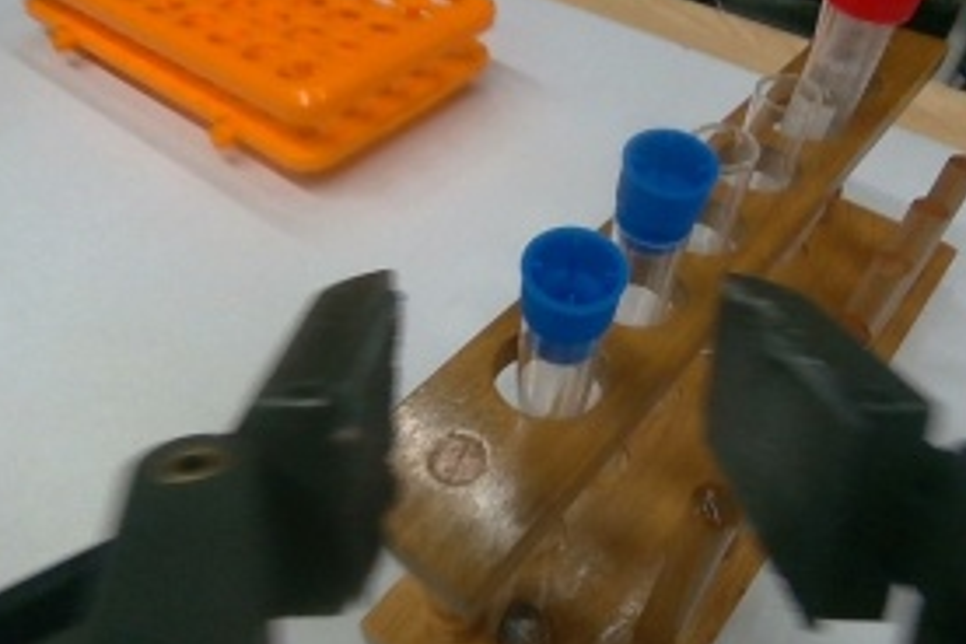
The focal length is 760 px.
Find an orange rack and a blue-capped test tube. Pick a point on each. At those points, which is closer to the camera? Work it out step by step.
Orange rack: at (302, 40), depth: about 32.8 cm
Blue-capped test tube: at (575, 274), depth: about 12.3 cm
Compare the depths: 12.3 < 32.8
Closer: blue-capped test tube
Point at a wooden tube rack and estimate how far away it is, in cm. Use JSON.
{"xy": [537, 523], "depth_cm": 12.6}
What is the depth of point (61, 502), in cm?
22.1
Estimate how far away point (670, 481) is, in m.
0.21
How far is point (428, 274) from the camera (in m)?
0.29
